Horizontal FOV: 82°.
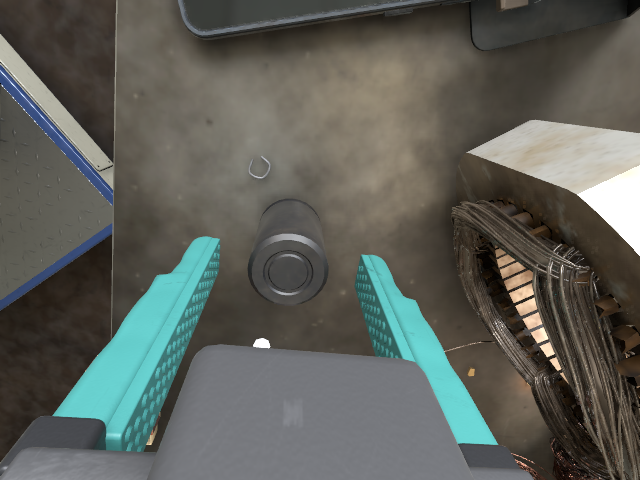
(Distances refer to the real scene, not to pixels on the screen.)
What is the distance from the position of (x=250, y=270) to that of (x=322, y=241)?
3.6 centimetres

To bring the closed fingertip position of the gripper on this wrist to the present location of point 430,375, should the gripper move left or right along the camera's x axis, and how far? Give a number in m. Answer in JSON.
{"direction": "right", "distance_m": 0.043}

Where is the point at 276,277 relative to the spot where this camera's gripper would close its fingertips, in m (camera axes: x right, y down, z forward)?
(-0.005, 0.006, -0.010)

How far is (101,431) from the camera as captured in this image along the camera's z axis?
67mm

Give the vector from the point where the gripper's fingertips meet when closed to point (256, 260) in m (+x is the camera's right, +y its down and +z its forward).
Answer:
(-0.013, -0.002, -0.014)

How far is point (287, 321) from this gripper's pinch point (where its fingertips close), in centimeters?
7.7

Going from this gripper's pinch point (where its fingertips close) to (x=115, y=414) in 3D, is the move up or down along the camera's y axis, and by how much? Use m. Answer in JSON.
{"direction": "down", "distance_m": 0.024}

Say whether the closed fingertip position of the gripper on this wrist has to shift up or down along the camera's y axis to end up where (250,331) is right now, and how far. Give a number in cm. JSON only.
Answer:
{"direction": "down", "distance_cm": 4.8}

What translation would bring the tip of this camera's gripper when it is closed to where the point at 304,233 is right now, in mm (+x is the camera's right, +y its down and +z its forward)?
(7, -13, -11)

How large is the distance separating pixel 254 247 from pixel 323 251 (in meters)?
0.03

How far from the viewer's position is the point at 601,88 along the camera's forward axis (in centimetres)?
19.0

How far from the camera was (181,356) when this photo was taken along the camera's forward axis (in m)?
0.11

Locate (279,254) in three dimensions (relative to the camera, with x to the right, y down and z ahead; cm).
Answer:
(-1.7, 0.6, 15.5)

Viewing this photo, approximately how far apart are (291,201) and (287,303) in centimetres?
5.9

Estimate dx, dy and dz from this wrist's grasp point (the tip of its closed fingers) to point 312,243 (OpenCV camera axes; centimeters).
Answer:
(1.1, -0.9, -1.4)

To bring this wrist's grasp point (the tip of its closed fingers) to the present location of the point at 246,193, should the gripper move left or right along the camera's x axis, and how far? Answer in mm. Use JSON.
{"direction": "left", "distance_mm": 26}

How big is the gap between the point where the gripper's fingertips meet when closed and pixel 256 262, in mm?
19

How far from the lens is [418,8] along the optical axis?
172mm

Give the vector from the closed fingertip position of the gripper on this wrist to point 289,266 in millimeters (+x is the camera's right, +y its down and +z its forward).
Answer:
(1, 1, -12)

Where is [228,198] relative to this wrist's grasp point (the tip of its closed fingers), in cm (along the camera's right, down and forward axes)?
(-3.6, -3.3, 3.3)
